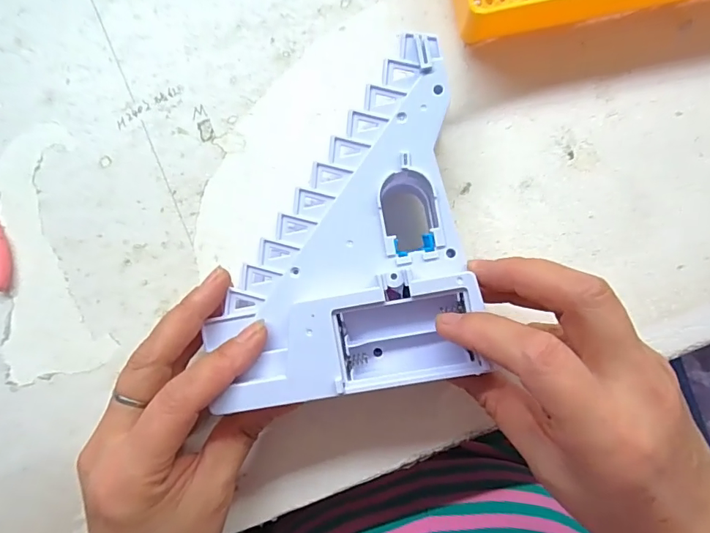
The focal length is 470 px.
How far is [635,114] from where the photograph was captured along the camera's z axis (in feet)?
0.852

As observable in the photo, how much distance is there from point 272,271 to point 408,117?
9.8 centimetres

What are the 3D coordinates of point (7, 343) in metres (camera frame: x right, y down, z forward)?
(-0.201, 0.045, 0.270)

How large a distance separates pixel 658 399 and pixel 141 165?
276 millimetres

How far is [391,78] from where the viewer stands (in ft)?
0.738

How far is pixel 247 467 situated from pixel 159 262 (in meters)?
0.127

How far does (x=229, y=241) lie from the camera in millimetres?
269

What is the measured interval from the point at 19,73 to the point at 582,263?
13.48 inches

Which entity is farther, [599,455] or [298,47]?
[298,47]

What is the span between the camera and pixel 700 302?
9.98 inches

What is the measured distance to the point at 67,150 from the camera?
0.895 ft

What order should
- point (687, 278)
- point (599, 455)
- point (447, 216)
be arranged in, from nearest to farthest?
point (599, 455)
point (447, 216)
point (687, 278)

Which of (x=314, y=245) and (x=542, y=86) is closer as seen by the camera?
(x=314, y=245)

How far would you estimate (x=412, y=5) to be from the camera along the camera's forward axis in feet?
0.872

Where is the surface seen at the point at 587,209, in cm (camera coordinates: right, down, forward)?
(12.9, -3.2, 25.9)

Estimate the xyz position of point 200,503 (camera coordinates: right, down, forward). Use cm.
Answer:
(-7.0, 10.7, 21.2)

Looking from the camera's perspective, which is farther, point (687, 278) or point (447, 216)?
point (687, 278)

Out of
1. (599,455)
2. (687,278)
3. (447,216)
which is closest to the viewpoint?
(599,455)

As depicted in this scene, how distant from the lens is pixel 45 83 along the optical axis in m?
0.274

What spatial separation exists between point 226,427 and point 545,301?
156mm

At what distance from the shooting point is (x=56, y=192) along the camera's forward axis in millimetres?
273

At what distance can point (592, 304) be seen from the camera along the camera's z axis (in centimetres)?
17.2

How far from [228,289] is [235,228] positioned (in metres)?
0.055
